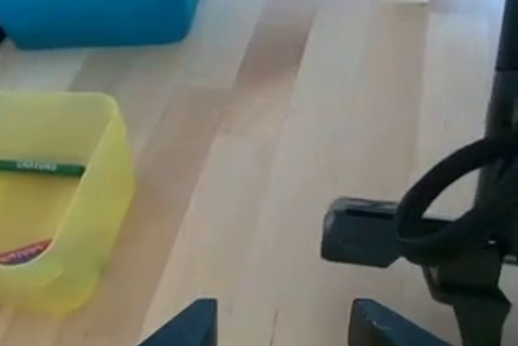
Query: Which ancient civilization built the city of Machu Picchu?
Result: Machu Picchu was built by the Inca civilization.
Query: Straight-line distance, gripper fingertips to the green crayon at 34,167? Answer in millimetres.
Result: The fingertips are 321 millimetres from the green crayon at 34,167.
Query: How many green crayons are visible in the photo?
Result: One green crayon.
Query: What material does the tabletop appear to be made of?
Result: It appears to be wood.
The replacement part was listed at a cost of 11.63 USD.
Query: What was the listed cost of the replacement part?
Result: 11.63 USD
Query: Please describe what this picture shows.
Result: The picture shows a light wooden surface with a translucent yellow container holding crayons at the left, part of a blue object at the top, and black mechanical parts at the right and along the bottom edge.
